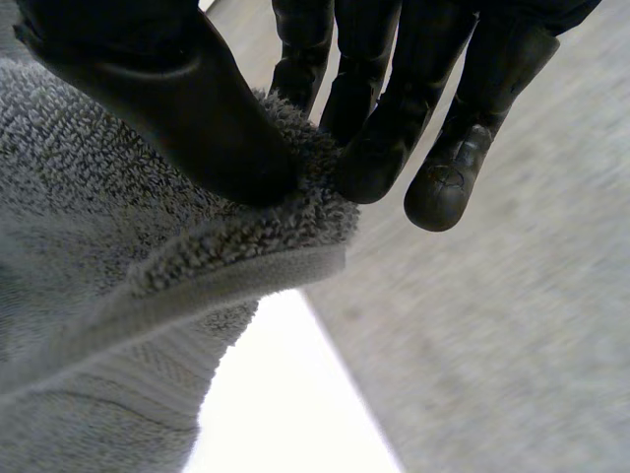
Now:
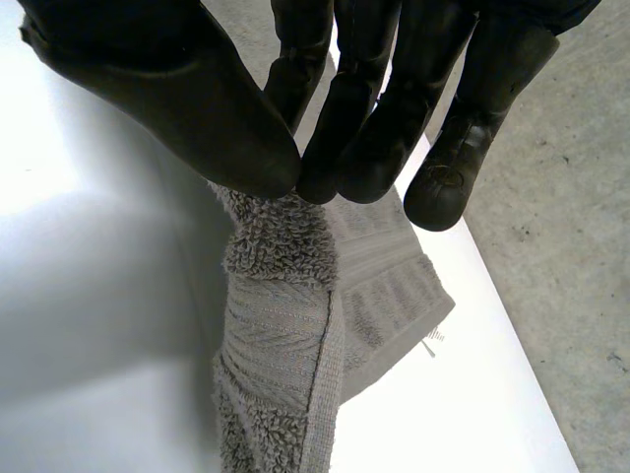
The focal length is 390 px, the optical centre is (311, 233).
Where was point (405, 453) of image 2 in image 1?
out of view
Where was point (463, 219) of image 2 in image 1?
[308, 307]
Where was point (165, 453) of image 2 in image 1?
out of view
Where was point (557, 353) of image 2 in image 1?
[393, 411]
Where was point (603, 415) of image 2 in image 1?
[432, 458]
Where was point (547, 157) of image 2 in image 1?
[359, 251]
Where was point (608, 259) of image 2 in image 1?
[412, 328]
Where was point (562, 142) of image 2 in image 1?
[366, 239]
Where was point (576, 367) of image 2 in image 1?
[407, 420]
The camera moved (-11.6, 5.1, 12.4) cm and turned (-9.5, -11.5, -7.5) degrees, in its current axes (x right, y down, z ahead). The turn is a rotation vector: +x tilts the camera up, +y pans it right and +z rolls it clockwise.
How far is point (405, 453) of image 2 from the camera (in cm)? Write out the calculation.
In image 1: out of view, so can't triangulate
Depth ≈ 28.5 cm
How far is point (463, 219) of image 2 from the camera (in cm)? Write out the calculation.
In image 1: (308, 307)
Lens distortion: small
With the camera's turn undone = (308, 307) rotated by (9.5, 11.5, 7.5) degrees = (381, 246)
Shift in x = 381 - 463 = -82 px
Pixels from centre = 381 - 311 = 70 px
Depth = (focal length · move right - pixels from centre · move ahead) / shift = (390 · (-11.6) - 70 · 12.4) / (-82) = (-4524 - 868) / (-82) = -5392 / (-82) = 65.8 cm
